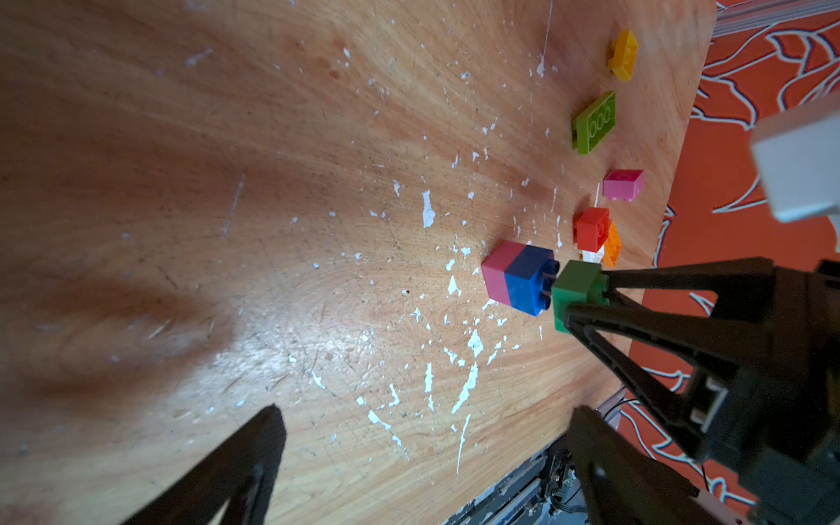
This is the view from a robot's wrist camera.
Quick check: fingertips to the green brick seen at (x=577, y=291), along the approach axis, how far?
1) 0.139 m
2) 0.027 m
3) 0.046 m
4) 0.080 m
4) 0.080 m
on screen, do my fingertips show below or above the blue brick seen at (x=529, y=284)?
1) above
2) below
2) below
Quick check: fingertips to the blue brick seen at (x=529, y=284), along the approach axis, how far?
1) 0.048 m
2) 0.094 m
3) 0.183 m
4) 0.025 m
2) 0.094 m
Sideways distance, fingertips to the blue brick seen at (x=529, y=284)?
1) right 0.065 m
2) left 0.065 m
1) right 0.065 m
